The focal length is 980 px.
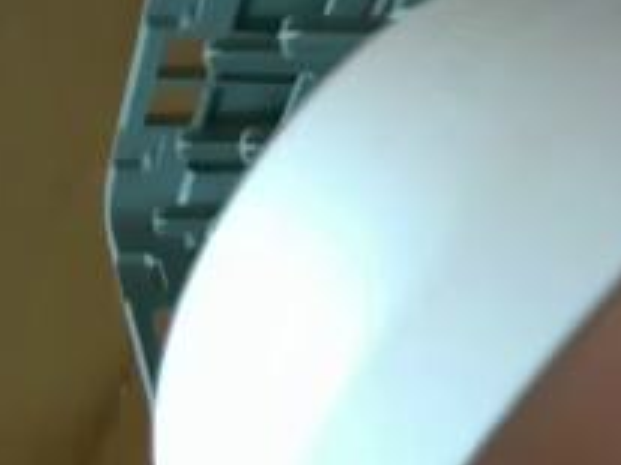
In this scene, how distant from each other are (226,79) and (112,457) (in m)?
0.605

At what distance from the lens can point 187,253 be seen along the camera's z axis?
0.527 metres

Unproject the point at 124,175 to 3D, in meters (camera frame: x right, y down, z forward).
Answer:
(-0.099, -0.030, 0.515)

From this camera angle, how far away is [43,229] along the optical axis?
0.702m

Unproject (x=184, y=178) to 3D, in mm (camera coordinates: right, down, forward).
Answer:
(-69, -29, 529)

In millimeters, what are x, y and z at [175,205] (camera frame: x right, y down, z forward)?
(-75, -14, 538)

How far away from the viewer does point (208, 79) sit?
478 mm

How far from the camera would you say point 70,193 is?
0.681 meters

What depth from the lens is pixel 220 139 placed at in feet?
1.674

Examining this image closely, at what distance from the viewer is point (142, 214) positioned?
53.3cm

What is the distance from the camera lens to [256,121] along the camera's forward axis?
0.511 m

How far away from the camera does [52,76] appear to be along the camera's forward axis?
1.922 ft

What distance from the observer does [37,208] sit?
681 millimetres
